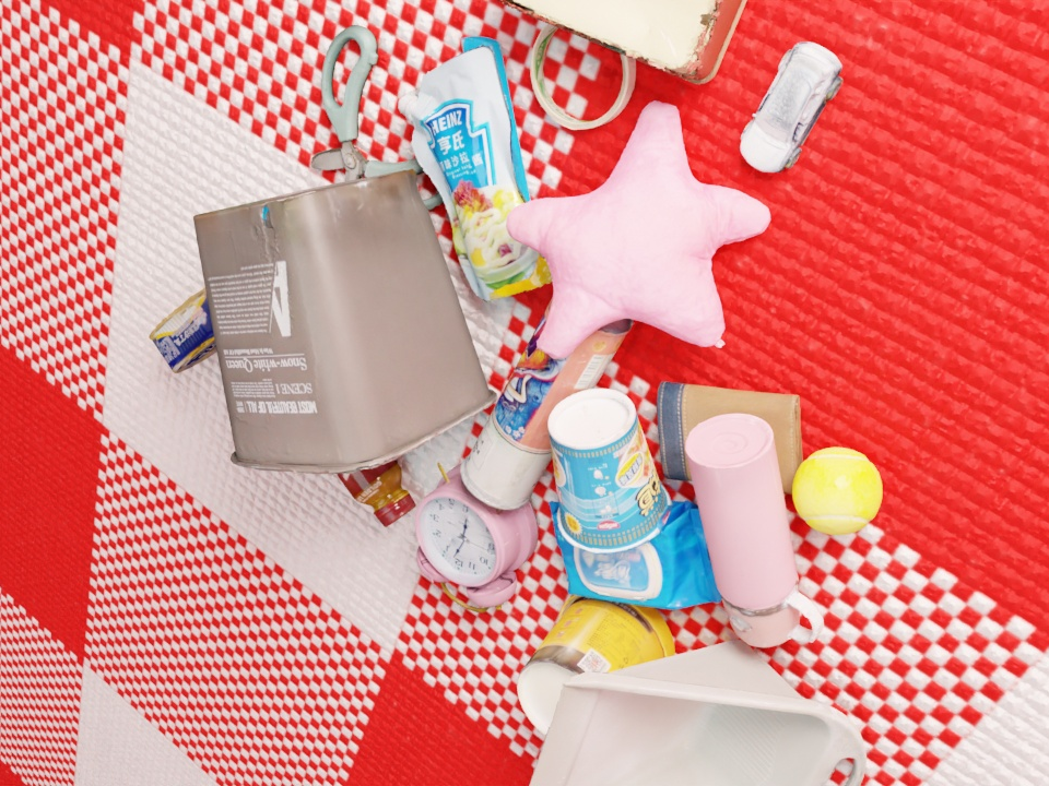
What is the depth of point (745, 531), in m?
0.743
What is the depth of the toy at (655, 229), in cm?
74.3
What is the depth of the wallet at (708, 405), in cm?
80.1
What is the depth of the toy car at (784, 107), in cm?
68.2
